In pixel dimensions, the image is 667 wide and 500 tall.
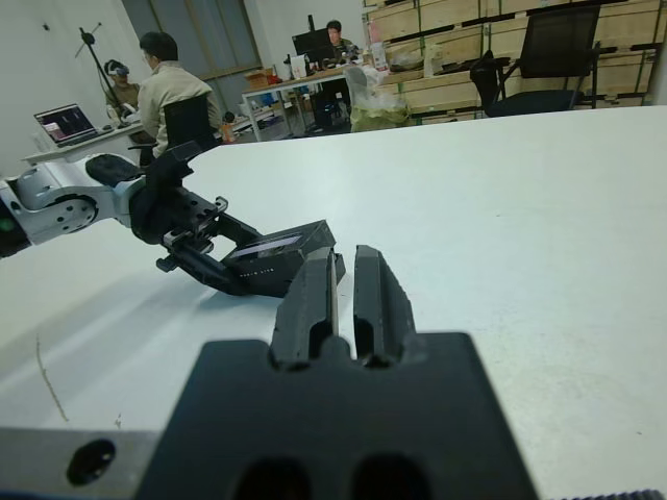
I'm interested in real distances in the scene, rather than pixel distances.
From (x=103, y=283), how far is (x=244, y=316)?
23.2cm

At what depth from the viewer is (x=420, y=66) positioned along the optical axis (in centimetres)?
262.0

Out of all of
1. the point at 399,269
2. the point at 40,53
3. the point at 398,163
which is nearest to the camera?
the point at 399,269

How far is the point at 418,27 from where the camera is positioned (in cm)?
249.8

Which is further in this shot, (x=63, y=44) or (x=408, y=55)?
(x=63, y=44)

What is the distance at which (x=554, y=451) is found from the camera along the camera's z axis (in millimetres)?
146

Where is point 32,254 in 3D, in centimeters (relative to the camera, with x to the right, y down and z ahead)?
(-54.2, -2.2, 52.6)

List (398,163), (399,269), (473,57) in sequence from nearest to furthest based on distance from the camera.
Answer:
1. (399,269)
2. (398,163)
3. (473,57)

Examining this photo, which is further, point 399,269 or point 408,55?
point 408,55

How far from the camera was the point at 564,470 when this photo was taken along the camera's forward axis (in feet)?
0.456

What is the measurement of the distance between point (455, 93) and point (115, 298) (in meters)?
2.716

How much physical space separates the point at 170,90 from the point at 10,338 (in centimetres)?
195.9

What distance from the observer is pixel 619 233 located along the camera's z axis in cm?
26.4

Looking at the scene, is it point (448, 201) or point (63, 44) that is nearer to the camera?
point (448, 201)

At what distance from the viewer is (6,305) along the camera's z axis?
38.1 centimetres

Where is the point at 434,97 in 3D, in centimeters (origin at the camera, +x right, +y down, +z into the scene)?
(72.0, -136.4, 247.7)

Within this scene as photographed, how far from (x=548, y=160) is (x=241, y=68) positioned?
5.402m

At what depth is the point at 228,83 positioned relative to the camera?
14.793ft

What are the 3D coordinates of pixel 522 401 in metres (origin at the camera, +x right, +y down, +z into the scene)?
(0.097, 0.073, 0.168)

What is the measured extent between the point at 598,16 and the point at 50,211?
2653mm

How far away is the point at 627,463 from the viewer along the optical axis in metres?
0.135

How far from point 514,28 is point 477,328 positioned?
276.8cm

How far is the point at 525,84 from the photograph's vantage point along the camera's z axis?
2179 millimetres
